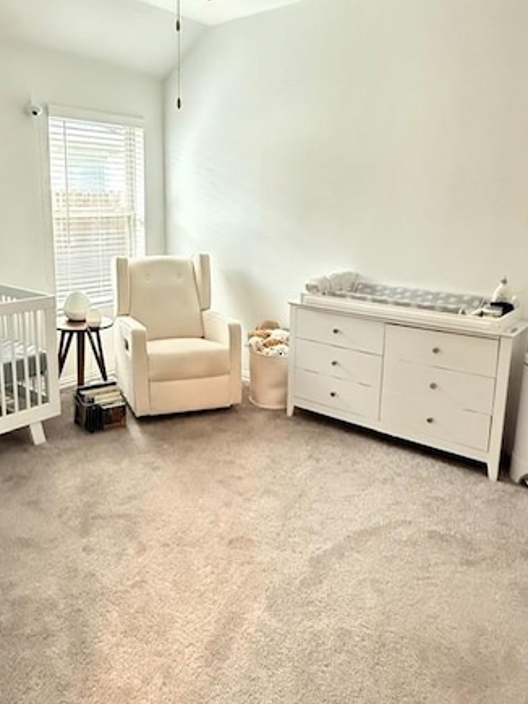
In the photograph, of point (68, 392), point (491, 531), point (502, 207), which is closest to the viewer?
point (491, 531)

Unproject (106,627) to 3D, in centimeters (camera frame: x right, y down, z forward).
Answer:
(-53, 89, 188)

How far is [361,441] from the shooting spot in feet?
11.2

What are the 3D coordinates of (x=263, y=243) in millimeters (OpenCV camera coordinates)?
(-25, -832, 4188)

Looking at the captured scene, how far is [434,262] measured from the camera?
3447mm

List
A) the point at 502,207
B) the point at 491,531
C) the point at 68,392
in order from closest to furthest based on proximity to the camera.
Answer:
the point at 491,531, the point at 502,207, the point at 68,392

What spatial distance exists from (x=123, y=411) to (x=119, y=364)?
17.2 inches

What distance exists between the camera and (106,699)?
5.34ft

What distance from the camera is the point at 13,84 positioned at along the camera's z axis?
347cm

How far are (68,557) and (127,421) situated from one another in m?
1.35

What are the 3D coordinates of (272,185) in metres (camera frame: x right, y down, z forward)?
(0.05, -1.23, 4.03)

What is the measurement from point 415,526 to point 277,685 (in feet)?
3.50

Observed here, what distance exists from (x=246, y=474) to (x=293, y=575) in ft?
2.53

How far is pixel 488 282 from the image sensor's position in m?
3.28

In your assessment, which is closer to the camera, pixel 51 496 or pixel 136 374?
pixel 51 496

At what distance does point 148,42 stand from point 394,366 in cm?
294

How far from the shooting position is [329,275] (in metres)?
3.61

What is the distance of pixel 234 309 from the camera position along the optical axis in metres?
4.54

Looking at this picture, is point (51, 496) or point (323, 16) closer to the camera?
point (51, 496)

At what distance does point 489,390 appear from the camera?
9.66 feet

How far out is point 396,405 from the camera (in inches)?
128

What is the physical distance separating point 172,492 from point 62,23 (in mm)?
3028

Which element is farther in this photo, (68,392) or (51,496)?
(68,392)
